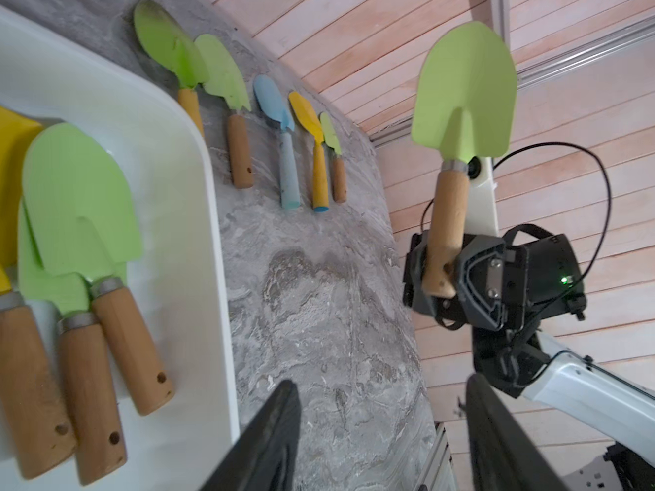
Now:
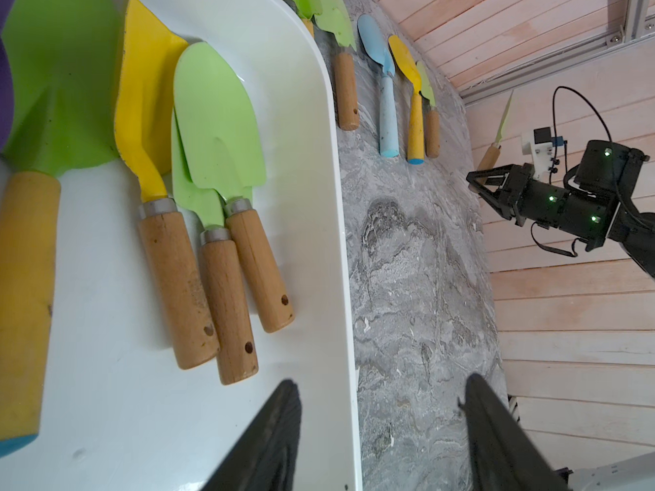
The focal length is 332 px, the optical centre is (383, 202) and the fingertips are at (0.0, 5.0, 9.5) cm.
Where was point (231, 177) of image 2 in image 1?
[99, 255]
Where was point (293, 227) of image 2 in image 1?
[175, 298]
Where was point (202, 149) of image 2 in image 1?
[60, 232]
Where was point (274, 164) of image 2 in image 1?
[152, 235]
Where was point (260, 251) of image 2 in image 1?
[132, 330]
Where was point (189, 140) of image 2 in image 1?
[41, 225]
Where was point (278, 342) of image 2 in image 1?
[153, 425]
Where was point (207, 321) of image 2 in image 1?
[60, 419]
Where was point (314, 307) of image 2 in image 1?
[197, 379]
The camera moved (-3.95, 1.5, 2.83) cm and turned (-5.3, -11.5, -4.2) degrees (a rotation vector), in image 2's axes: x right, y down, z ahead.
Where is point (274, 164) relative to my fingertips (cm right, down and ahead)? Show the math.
Match in image 1: (152, 235)
Lens distortion: small
With the camera's turn undone = (152, 235) rotated by (5.3, 11.5, 4.2) degrees = (240, 189)
Disparity in x = 240 − 274 = -34 px
Pixels from centre = 240 − 383 = -143 px
Depth = (focal length × move right − pixels from centre × move ahead) ÷ disparity = (332 × (-3.95) − (-143) × 2.83) ÷ (-34) = (-1311.4 − (-404.69)) ÷ (-34) = -906.71 ÷ (-34) = 26.7 cm
Right of the camera ≈ -8.7 cm
Down from the camera ≈ -2.8 cm
Offset = (right, down, depth) − fingertips = (-8.7, -2.8, 26.7) − (0.0, 5.0, 9.5) = (-8.7, -7.8, 17.2) cm
Between the fingers? no
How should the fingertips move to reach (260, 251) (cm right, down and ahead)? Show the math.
Match in image 1: (132, 330)
Lens distortion: small
With the camera's turn undone = (132, 330) rotated by (5.3, 11.5, 4.2) degrees = (223, 270)
Disparity in x = 223 − 260 = -37 px
Pixels from centre = 223 − 383 = -160 px
Depth = (focal length × move right − pixels from centre × move ahead) ÷ disparity = (332 × (-3.95) − (-160) × 2.83) ÷ (-37) = (-1311.4 − (-452.8)) ÷ (-37) = -858.6 ÷ (-37) = 23.2 cm
Right of the camera ≈ -8.5 cm
Down from the camera ≈ 3.2 cm
Offset = (right, down, depth) − fingertips = (-8.5, 3.2, 23.2) − (0.0, 5.0, 9.5) = (-8.5, -1.8, 13.7) cm
Between the fingers? no
